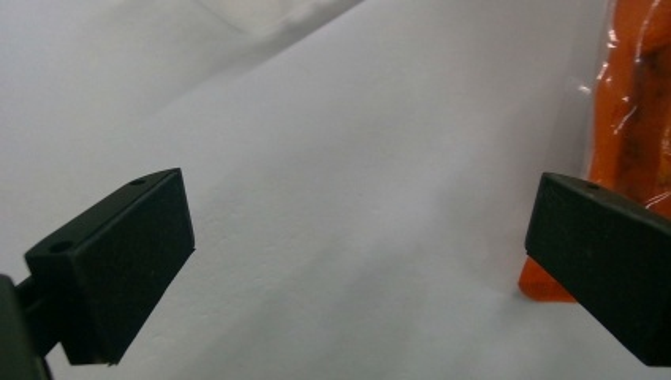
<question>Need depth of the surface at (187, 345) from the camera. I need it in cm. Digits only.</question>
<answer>12.5</answer>
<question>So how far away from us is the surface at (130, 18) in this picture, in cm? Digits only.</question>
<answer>24.1</answer>
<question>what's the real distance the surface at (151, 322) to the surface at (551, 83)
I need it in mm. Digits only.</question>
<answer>212</answer>
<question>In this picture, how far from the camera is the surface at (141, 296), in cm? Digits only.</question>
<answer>7.0</answer>
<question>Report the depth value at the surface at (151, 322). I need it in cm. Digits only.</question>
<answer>13.0</answer>
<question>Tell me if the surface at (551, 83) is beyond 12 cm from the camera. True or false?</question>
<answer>true</answer>
